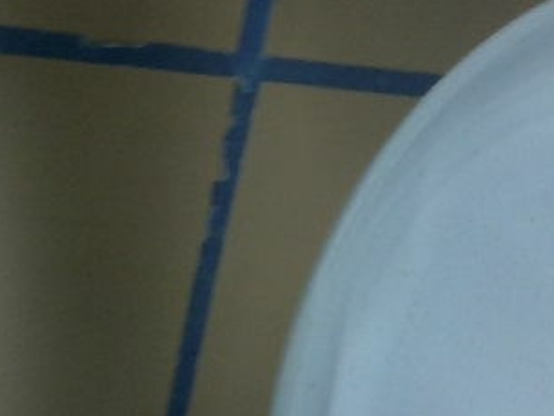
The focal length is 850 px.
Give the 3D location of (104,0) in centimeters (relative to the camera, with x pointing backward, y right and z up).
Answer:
(-28.8, -5.9, 7.1)

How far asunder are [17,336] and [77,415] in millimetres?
48

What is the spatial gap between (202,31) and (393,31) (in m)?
0.073

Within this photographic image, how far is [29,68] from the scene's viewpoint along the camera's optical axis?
0.292m

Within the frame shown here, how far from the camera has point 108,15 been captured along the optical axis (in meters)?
0.291

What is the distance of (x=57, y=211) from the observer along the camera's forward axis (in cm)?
31.9

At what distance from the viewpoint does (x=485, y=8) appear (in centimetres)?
32.8

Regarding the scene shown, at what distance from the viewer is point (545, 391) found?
201 mm

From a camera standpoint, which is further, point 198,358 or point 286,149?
point 198,358

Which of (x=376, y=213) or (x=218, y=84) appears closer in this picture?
(x=376, y=213)

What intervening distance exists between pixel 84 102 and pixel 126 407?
14.1cm

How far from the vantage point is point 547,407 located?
0.664 feet

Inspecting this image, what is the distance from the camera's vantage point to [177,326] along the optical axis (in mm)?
355

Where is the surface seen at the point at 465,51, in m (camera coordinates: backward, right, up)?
(-0.333, 0.073, 0.060)

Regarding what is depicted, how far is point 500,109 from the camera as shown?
7.28 inches

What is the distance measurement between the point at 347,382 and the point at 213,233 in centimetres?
16.3

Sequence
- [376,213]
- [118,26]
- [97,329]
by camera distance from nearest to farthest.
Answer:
1. [376,213]
2. [118,26]
3. [97,329]

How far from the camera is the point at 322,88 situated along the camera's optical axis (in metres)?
0.324

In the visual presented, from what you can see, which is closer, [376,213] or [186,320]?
[376,213]

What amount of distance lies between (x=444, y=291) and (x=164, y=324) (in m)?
0.187

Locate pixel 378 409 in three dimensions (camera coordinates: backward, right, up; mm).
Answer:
(-187, 22, -43)

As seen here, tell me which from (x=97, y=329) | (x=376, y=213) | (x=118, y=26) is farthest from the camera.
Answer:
(x=97, y=329)

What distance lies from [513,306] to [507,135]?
38 mm
